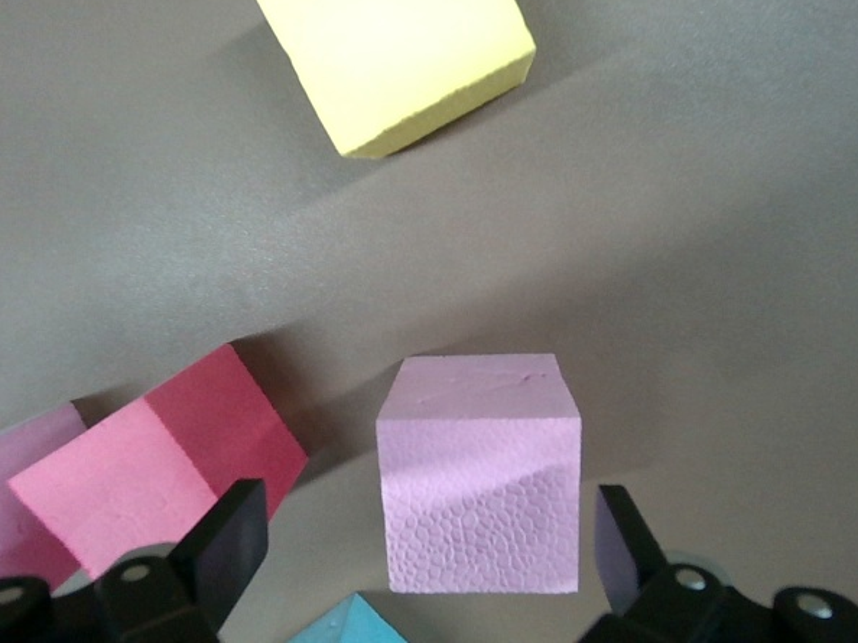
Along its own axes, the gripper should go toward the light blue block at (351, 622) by 4 cm to the left and 8 cm down.
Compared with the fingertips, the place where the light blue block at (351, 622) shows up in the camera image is lower.
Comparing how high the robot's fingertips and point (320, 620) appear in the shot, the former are higher.
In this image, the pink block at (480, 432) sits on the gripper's right.
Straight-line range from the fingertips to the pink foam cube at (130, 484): 10 cm.
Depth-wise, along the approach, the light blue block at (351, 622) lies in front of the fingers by 7 cm.
